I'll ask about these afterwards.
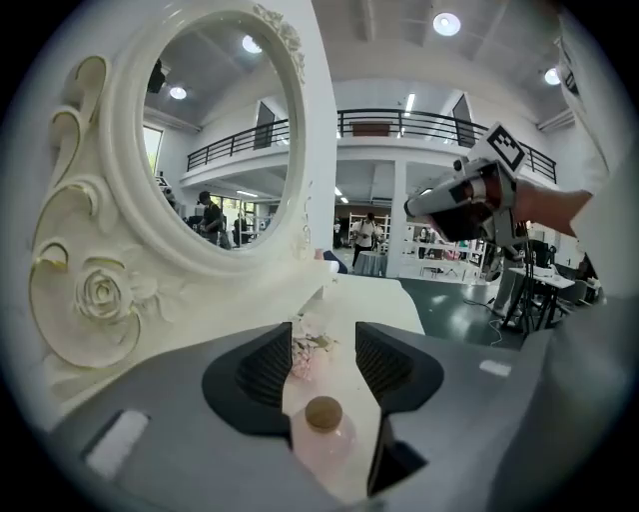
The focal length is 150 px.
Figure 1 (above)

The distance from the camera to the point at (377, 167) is 112.9 in.
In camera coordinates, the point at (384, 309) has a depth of 17.8 in.
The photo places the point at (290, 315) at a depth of 10.1 in.
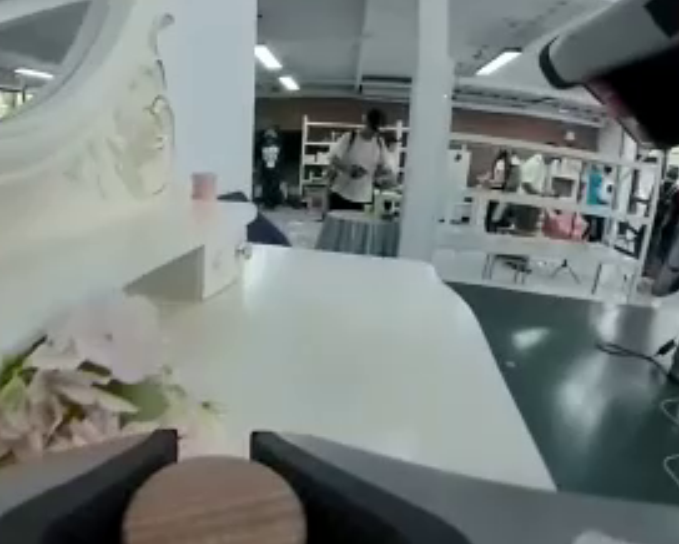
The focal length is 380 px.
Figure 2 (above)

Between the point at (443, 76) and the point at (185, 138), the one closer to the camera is the point at (185, 138).
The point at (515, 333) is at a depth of 95.3 in.
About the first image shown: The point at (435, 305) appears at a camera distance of 71.3 in.
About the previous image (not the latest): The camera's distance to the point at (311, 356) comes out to 8.6 in.
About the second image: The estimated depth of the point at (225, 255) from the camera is 17.0 in.
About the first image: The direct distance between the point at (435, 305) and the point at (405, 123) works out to 139.3 in.
